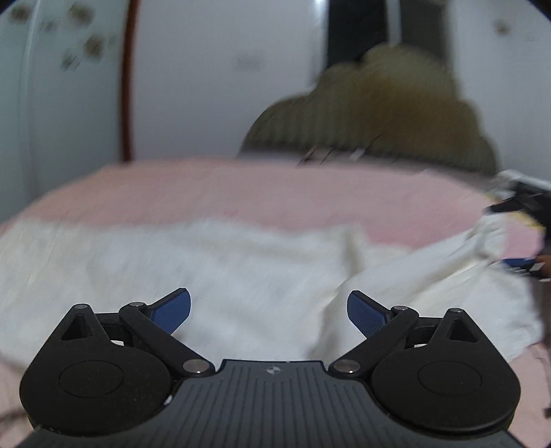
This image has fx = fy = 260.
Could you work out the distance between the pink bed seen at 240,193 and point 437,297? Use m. 0.386 metres
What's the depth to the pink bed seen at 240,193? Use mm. 493 millimetres
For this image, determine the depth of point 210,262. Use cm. 25.8 centimetres
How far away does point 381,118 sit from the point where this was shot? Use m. 1.429 metres
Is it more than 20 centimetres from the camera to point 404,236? Yes
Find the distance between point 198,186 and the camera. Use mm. 515 millimetres
